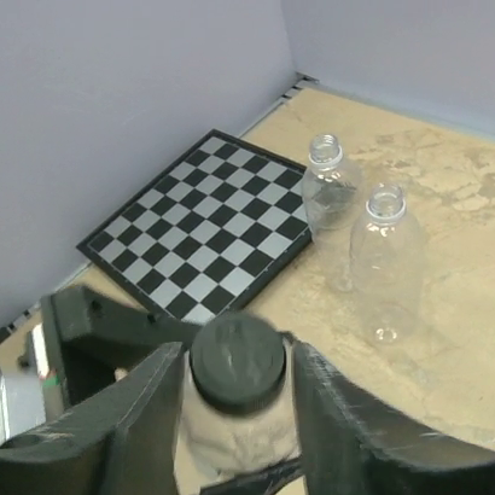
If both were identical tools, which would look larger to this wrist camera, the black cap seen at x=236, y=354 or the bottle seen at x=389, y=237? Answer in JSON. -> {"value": "the black cap"}
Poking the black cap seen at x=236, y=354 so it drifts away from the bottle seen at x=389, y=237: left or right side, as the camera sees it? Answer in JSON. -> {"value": "right"}
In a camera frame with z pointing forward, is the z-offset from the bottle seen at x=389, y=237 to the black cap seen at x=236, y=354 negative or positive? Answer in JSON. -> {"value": "negative"}
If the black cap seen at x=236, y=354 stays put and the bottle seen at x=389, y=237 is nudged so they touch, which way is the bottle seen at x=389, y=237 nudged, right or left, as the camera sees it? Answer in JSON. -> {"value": "left"}
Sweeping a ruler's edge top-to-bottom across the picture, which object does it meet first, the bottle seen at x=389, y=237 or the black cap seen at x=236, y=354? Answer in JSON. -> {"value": "the bottle"}
